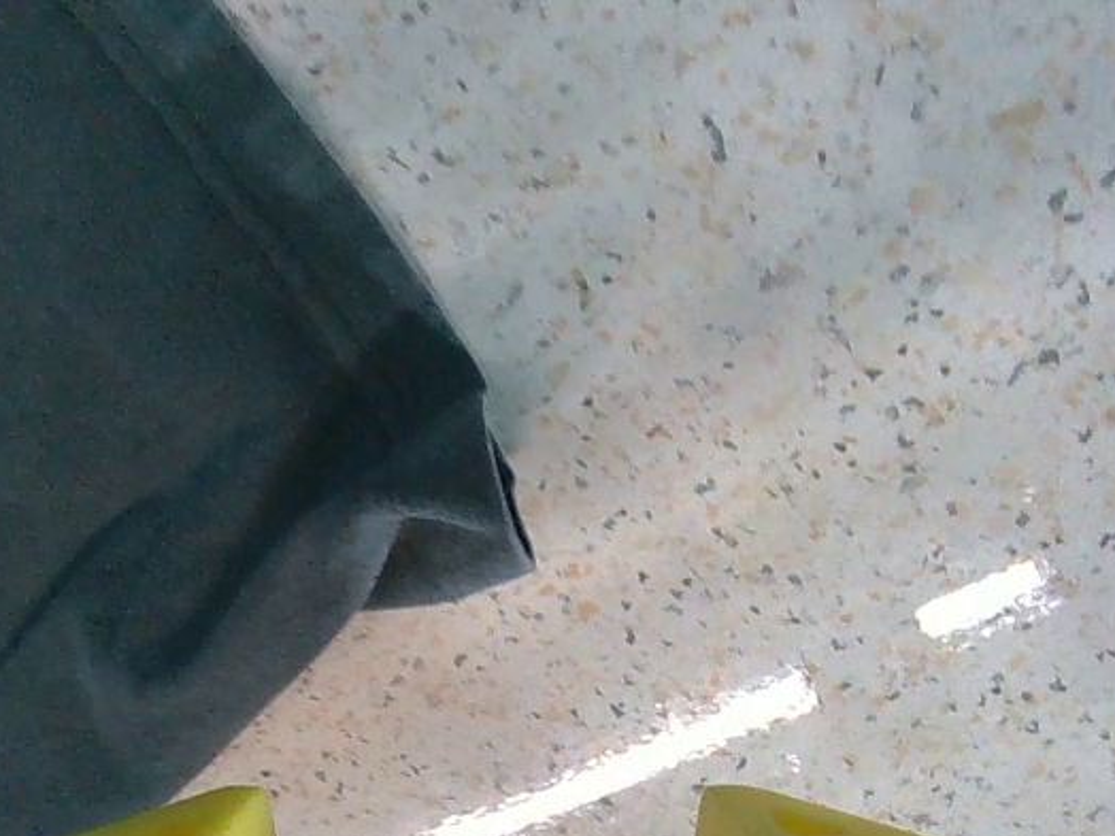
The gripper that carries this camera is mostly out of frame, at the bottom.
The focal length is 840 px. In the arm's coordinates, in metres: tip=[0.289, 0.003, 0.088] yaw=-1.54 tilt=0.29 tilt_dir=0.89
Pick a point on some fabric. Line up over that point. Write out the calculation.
Fabric: pixel (135, 403)
Going straight down, the gripper lands at: (568, 587)
Offset right in the image ≈ -0.093 m
Offset up in the image ≈ 0.036 m
Image right, in the arm's axes = (cos(yaw), sin(yaw)) = (cos(-1.54), sin(-1.54)) = (0.031, -1.000)
Image up, in the arm's axes = (-sin(yaw), cos(yaw)) = (1.000, 0.031)
Move = offset right * image right + offset up * image up = -0.093 * (0.031, -1.000) + 0.036 * (1.000, 0.031) = (0.033, 0.094) m
Goal = tip + move = (0.289, 0.003) + (0.033, 0.094) = (0.322, 0.097) m
Length of the move = sqrt(0.033^2 + 0.094^2) = 0.100 m
Already lined up (within 0.02 m)? 0.100 >= 0.02, so no
